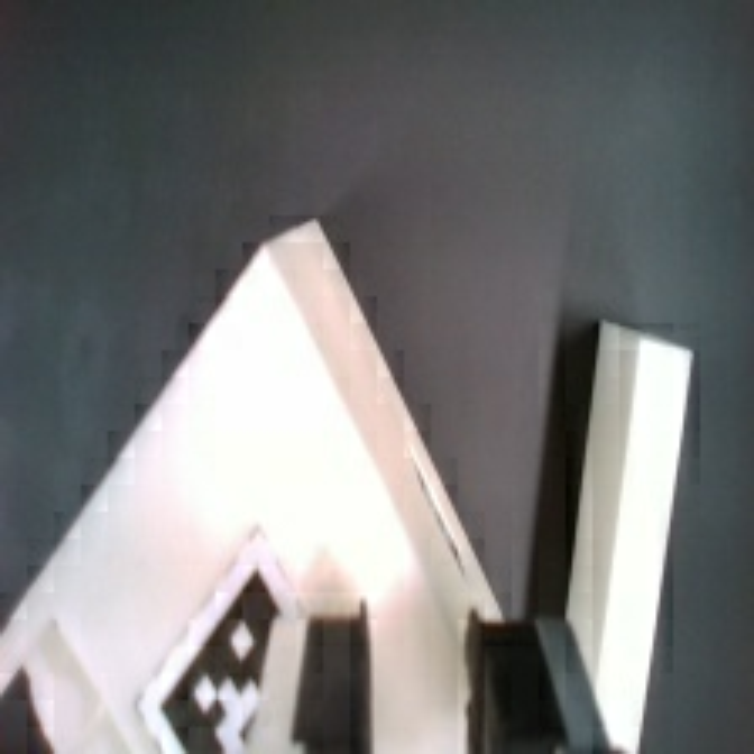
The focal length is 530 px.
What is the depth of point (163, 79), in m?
0.201
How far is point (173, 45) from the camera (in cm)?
20.0
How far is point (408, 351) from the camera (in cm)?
21.8
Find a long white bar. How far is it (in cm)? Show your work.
Pixel: (641, 392)
Opposite edges: (578, 533), (665, 544)
Size in the image = sqrt((665 - 578)^2 + (544 - 533)^2) = 88 px
Real size ≈ 3.3 cm
Distance from the camera = focal length * real size / size in the image = 530 * 3.3 / 88 = 19.9 cm
